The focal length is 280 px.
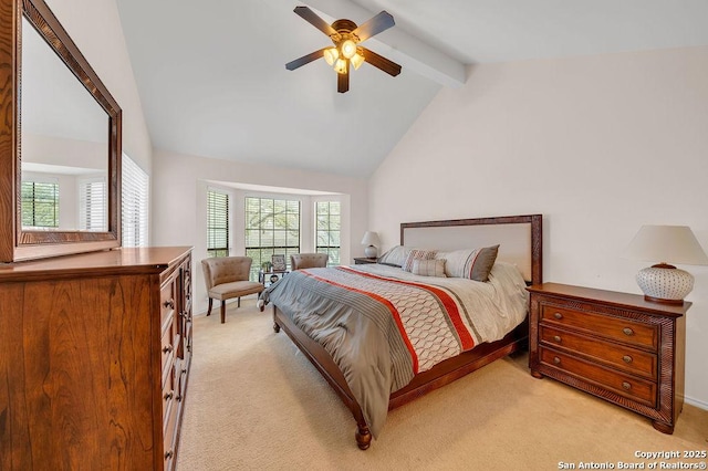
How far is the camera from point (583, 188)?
2.62 metres

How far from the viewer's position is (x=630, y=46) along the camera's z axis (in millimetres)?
2266

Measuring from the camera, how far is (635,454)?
1.59 metres

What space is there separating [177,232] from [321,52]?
10.0 ft

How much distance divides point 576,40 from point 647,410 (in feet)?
9.28

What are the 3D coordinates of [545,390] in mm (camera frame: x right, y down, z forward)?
(1518, 1229, 2213)

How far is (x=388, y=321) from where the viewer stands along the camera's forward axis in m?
1.84

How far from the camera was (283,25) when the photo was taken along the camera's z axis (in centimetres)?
266

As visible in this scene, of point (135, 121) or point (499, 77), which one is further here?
point (499, 77)

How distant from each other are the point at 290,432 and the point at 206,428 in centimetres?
55

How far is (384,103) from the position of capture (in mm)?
3900

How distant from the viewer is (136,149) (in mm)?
2734

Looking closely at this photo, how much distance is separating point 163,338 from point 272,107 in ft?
10.4

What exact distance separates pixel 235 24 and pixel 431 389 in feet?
11.5

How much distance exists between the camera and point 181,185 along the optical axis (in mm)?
3867

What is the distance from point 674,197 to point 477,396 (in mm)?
2127

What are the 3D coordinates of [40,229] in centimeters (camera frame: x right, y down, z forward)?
(-127, -2, 113)

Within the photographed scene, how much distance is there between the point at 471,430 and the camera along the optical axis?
1.79 metres

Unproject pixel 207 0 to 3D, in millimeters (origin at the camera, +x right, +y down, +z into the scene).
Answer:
(-1212, -1943, 2312)

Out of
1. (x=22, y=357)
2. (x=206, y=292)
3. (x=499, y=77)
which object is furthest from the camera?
(x=206, y=292)

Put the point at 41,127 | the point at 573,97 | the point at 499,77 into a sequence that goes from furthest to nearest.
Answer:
the point at 499,77
the point at 573,97
the point at 41,127

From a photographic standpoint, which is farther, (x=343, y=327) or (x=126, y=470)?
(x=343, y=327)

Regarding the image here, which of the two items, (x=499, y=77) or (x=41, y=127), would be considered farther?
(x=499, y=77)
